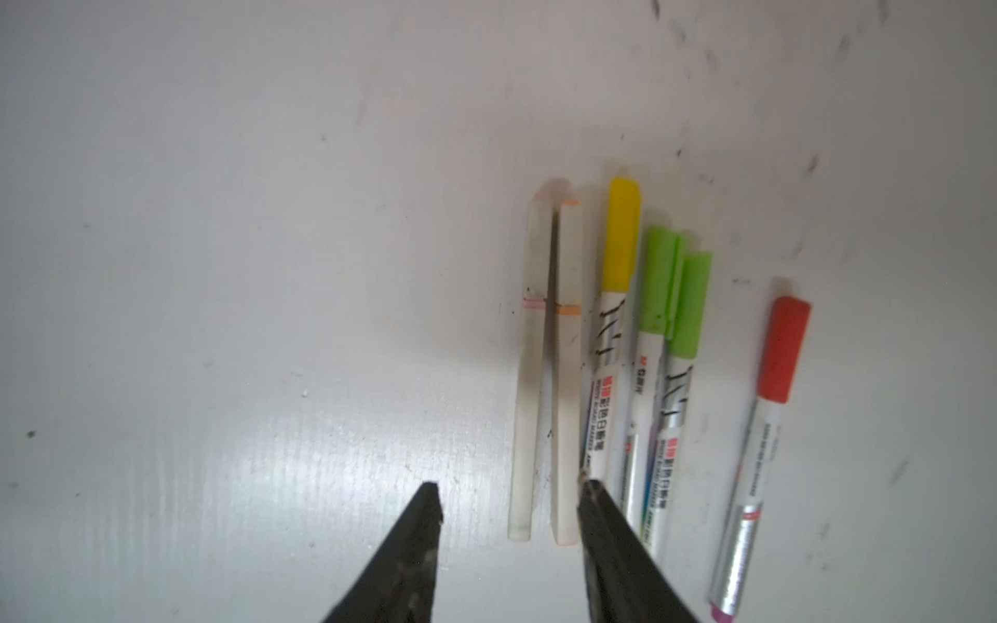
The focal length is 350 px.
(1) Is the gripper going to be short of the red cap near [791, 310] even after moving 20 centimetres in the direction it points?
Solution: nope
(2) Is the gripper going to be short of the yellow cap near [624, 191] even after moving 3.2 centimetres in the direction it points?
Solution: yep
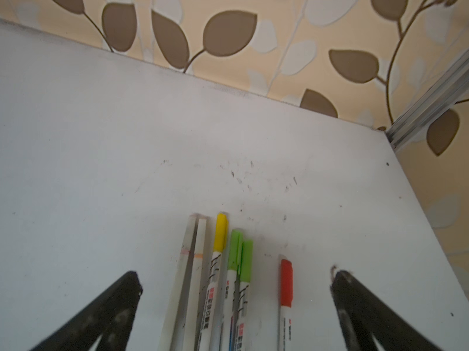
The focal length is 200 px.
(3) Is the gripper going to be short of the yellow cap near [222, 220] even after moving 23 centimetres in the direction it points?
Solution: nope
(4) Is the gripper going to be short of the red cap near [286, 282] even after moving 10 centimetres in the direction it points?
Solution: nope
